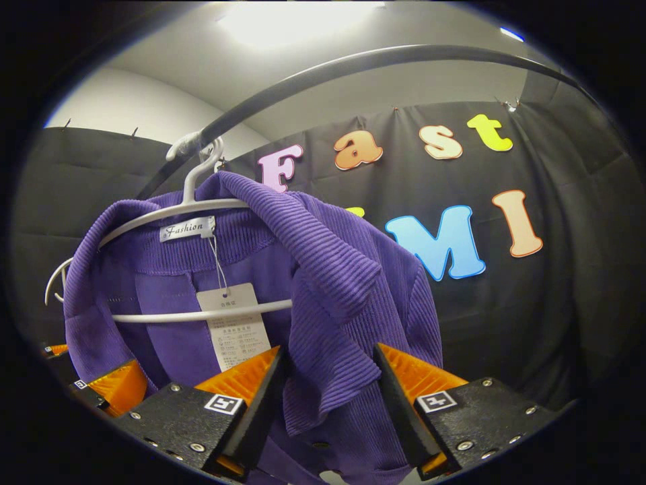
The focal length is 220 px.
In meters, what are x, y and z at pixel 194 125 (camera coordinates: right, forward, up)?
(-1.160, 1.421, 1.196)

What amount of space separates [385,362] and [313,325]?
0.173 ft

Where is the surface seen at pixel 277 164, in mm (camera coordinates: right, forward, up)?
(-237, 1043, 458)

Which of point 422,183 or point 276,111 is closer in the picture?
point 422,183

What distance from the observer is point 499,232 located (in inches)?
24.80

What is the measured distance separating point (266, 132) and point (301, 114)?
52.7cm

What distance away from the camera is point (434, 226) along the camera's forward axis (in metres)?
0.742

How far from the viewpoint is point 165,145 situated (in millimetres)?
928

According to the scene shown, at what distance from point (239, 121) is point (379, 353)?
0.220 metres

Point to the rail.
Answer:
(369, 57)

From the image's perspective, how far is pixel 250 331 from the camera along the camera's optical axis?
0.156m

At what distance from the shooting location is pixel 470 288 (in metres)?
0.658

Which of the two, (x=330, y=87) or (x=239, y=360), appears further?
(x=330, y=87)

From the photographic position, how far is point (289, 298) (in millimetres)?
160

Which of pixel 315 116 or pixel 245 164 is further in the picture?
pixel 315 116

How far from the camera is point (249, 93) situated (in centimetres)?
159.2

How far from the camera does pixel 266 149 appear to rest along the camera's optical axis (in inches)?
43.26

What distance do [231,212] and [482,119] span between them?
47.97 inches
